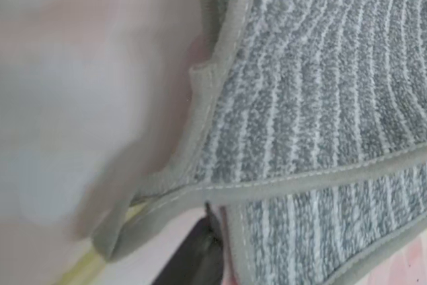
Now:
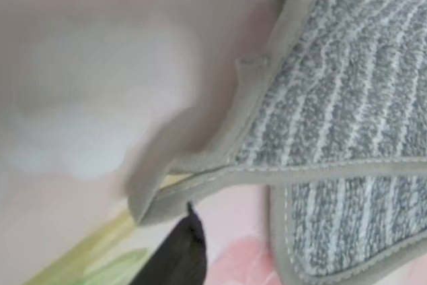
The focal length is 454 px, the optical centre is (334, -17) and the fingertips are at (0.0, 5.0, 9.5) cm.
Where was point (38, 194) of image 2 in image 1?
out of view
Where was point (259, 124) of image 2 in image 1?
[212, 139]
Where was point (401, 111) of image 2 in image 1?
[330, 123]
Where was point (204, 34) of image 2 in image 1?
[147, 68]
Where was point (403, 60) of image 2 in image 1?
[324, 76]
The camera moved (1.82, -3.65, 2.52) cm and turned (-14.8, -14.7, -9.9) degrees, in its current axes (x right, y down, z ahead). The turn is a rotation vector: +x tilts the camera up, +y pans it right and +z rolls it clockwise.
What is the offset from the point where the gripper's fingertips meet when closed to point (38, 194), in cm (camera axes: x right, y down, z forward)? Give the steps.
In image 1: out of view, so can't triangulate
Estimated depth ~ 11.9 cm
Right of the camera ~ -7.8 cm
Down from the camera ~ 5.2 cm
From the fingertips = (right, down, depth) - fingertips = (-7.8, 5.2, 11.9) - (0.0, 5.0, 9.5) = (-7.8, 0.2, 2.4) cm
Between the fingers? no
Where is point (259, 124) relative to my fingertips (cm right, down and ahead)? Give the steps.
In image 1: (212, 139)
Lens distortion: small
Without the rotation = (212, 139) rotated by (14.8, 14.7, 9.9) degrees = (321, 1)
Shift in y = 1 - 124 = -123 px
Pixels from centre = 1 - (-17) = 18 px
Depth = (focal length * move down - pixels from centre * move ahead) / shift = (454 * (-3.65) - 18 * 2.52) / (-123) = (-1657.1 - 45.36) / (-123) = -1702.46 / (-123) = 13.8 cm
Right of the camera ~ -2.3 cm
Down from the camera ~ 4.0 cm
From the fingertips = (right, down, depth) - fingertips = (-2.3, 4.0, 13.8) - (0.0, 5.0, 9.5) = (-2.3, -1.0, 4.3) cm
Between the fingers? no
